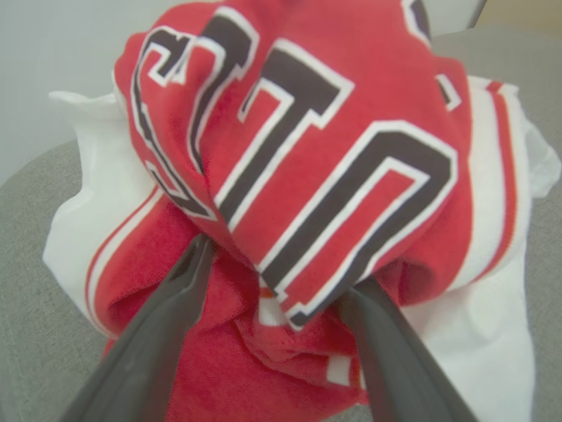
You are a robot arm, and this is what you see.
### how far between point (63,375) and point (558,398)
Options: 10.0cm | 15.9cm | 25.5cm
25.5cm

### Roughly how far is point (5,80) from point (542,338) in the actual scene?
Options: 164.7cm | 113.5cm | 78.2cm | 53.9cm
53.9cm

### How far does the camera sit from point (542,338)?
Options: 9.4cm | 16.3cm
16.3cm

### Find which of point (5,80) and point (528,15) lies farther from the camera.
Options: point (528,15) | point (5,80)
point (528,15)

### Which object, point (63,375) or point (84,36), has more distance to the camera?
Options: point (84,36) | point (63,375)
point (84,36)

